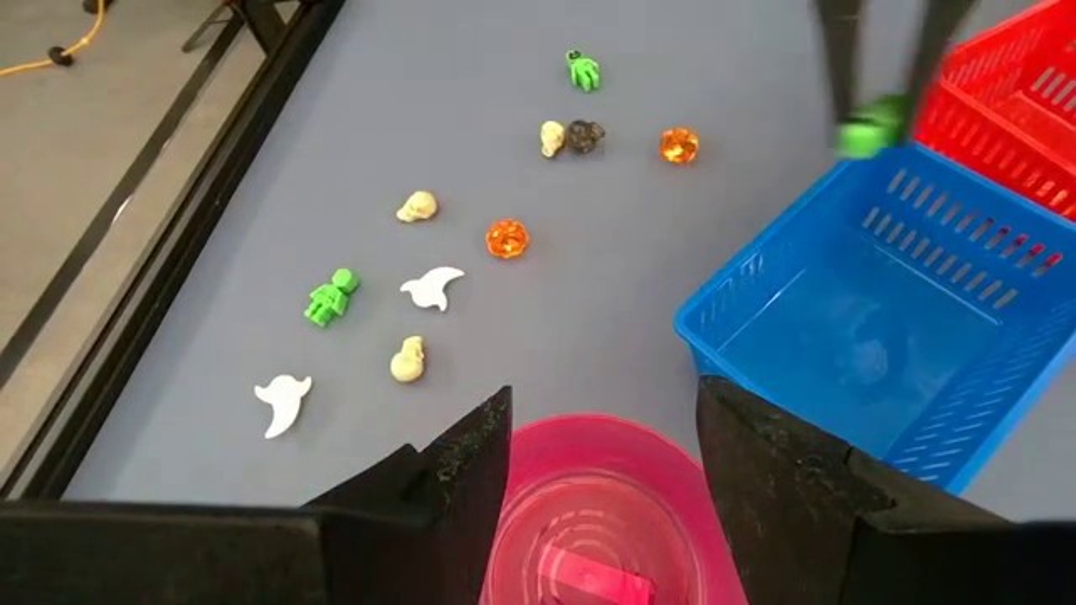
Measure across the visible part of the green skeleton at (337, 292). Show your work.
Physical size ~ 3.4 cm
Edges: (310, 320), (354, 276)
Apparent size = sqrt((354 - 310)**2 + (320 - 276)**2) = 62 px
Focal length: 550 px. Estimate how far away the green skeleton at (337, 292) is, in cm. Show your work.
Depth = focal length * physical size / apparent size = 550 * 3.4 / 62 = 30.2 cm
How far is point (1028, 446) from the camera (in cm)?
23.8
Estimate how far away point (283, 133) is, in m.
0.389
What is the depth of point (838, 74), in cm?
18.9
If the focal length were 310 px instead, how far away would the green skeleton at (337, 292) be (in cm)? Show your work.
Depth = focal length * physical size / apparent size = 310 * 3.4 / 62 = 17.0 cm
